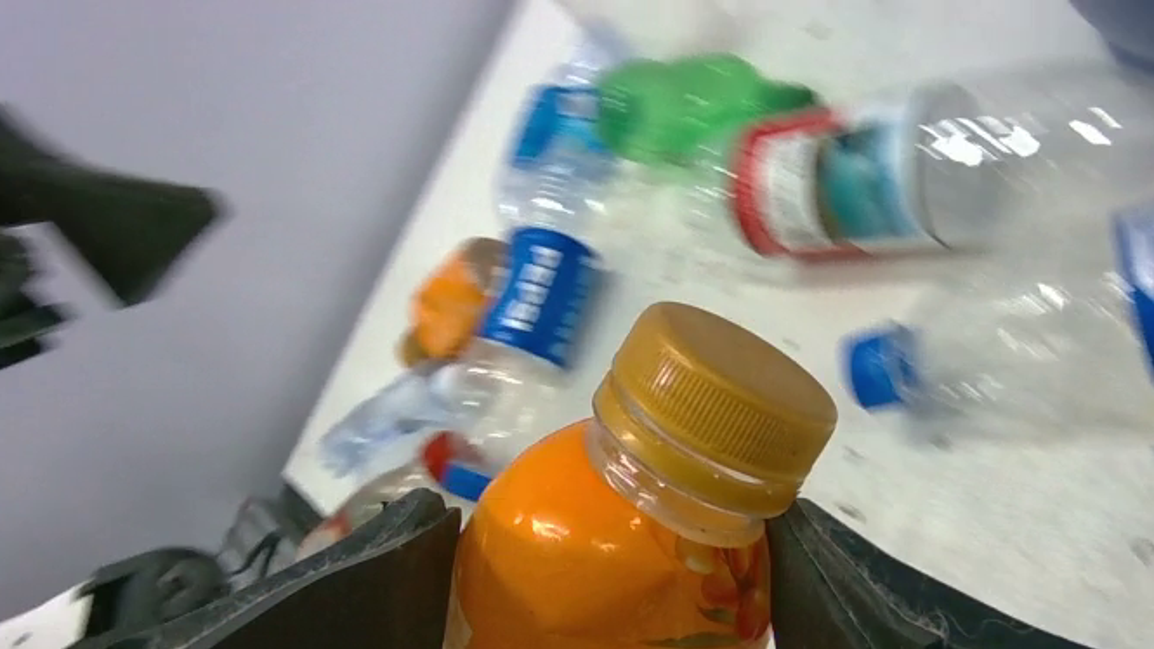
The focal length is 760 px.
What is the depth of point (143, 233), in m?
0.312
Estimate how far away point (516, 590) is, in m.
0.123
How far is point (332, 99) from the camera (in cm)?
73.8
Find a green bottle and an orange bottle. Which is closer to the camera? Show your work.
Green bottle: at (674, 103), depth ≈ 41.9 cm
Orange bottle: at (606, 629), depth ≈ 12.2 cm
Depths: 12.2 < 41.9
Closer: orange bottle
